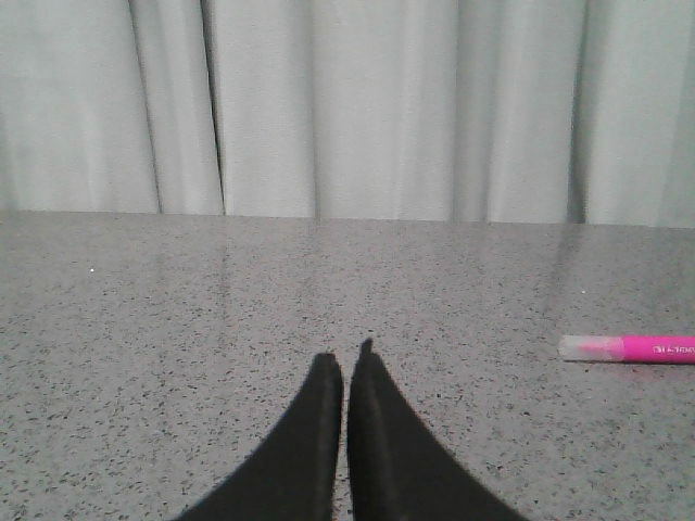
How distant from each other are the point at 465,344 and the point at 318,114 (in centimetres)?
36.1

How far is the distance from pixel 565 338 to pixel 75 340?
12.25 inches

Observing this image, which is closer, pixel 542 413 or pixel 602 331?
pixel 542 413

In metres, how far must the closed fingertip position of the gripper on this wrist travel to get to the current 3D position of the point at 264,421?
0.171

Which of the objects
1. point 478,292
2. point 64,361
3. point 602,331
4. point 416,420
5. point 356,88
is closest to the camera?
point 416,420

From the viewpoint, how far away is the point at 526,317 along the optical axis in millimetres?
391

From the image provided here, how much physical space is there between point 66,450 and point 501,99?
1.687 ft

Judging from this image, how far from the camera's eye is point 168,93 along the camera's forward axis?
0.582 meters

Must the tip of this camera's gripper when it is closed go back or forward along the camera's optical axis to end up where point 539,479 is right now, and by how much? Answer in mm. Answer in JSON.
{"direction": "forward", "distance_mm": 123}

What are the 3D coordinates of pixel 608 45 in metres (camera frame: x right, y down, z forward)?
(0.278, -0.207, 0.577)

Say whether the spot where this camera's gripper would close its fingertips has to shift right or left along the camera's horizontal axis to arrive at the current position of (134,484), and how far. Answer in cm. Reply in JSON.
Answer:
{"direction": "left", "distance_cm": 9.1}

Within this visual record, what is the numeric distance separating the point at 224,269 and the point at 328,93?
25.7 cm

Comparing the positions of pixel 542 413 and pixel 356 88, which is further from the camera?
pixel 356 88

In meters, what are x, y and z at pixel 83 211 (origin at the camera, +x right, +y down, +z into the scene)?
(-0.309, -0.032, 0.629)

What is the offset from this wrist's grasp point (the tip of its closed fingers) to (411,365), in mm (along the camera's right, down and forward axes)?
(39, 44, 209)

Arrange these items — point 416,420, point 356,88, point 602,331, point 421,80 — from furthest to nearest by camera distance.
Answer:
1. point 356,88
2. point 421,80
3. point 602,331
4. point 416,420

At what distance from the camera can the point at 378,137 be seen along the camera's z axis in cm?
61.2

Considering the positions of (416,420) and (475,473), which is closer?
(416,420)

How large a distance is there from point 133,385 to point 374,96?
41.3cm

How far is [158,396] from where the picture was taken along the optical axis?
0.953 feet

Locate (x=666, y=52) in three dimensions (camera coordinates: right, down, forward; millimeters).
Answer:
(331, -194, 562)

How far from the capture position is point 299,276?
0.454 m

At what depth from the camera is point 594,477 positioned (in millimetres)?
241

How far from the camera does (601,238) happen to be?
22.49 inches

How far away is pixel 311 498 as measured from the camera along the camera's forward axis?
2.52 inches

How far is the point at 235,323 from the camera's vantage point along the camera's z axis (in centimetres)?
36.9

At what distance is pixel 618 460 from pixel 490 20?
467mm
